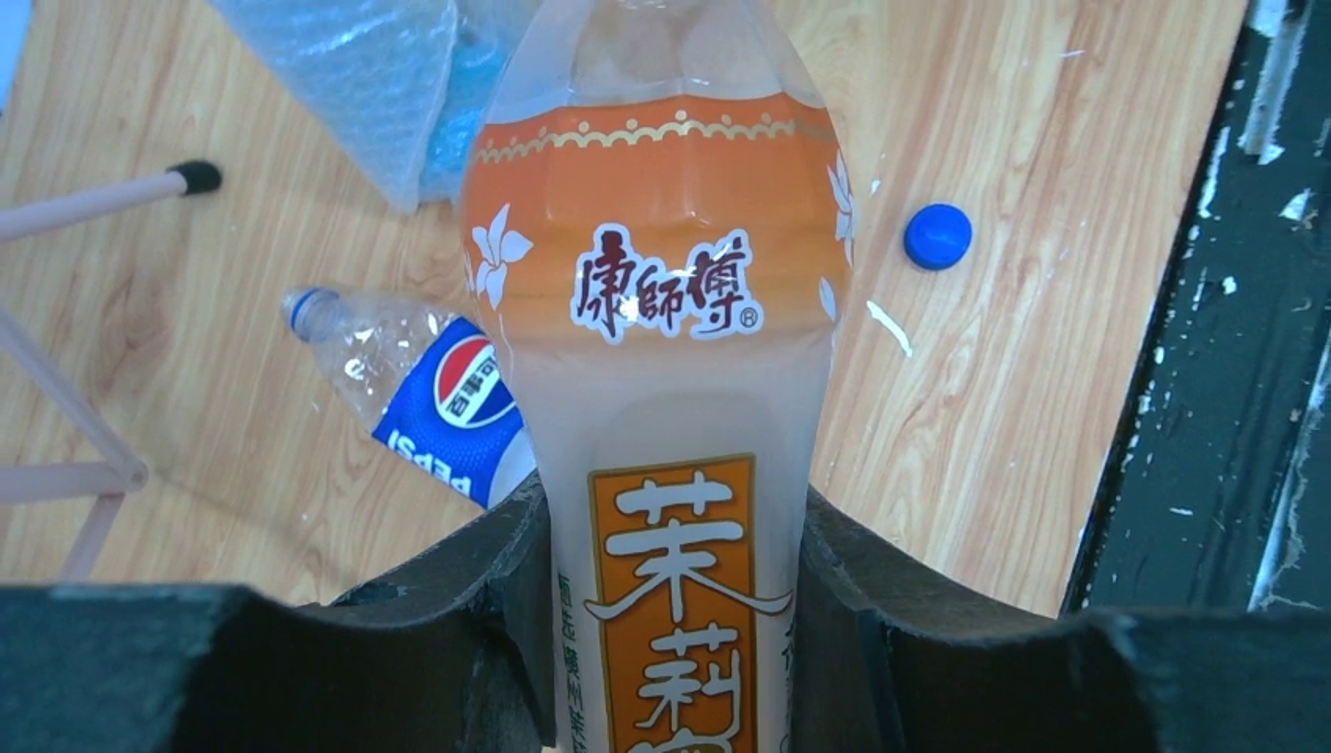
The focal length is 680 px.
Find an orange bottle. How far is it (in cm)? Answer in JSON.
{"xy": [658, 204], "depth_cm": 7.5}
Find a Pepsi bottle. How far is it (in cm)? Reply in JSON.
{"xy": [404, 356], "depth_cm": 35.0}
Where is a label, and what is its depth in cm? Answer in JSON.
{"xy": [451, 424], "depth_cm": 33.0}
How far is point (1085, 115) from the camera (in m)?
0.320
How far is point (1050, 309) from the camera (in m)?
0.319
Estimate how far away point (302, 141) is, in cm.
40.5
